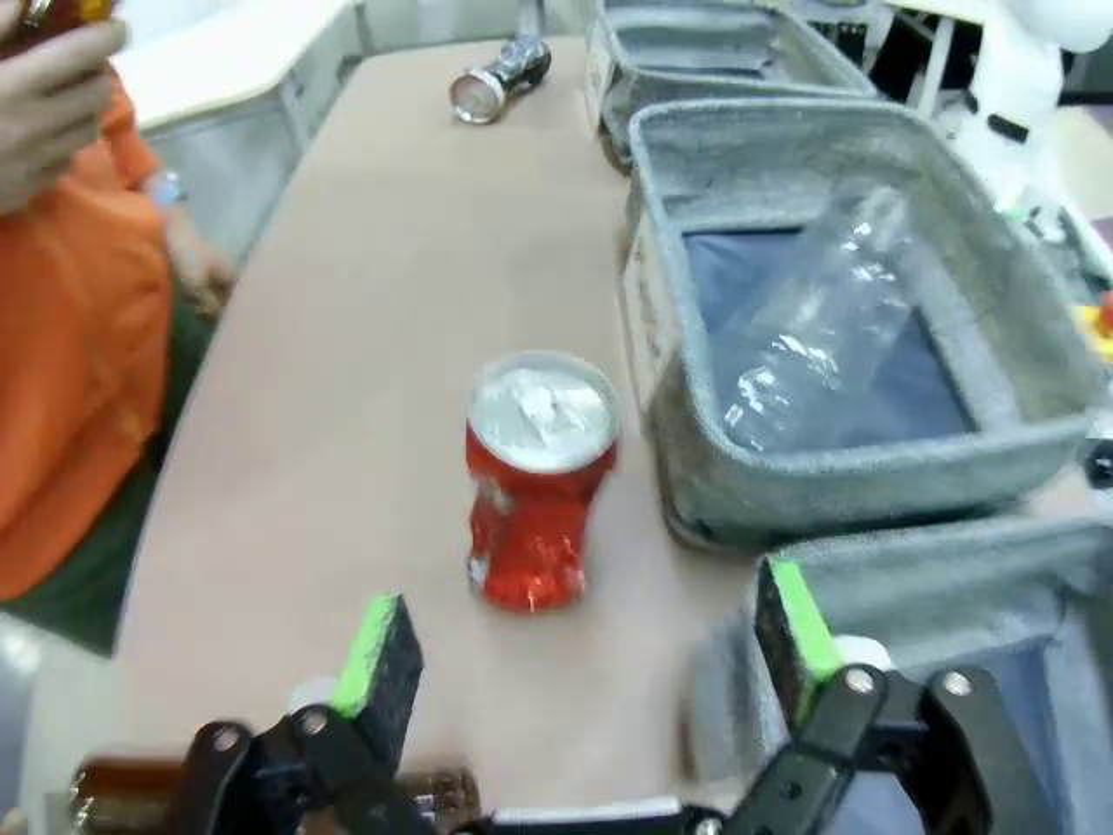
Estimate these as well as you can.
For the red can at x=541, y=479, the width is 4.3 cm.
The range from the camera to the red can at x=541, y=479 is 20.1 cm.
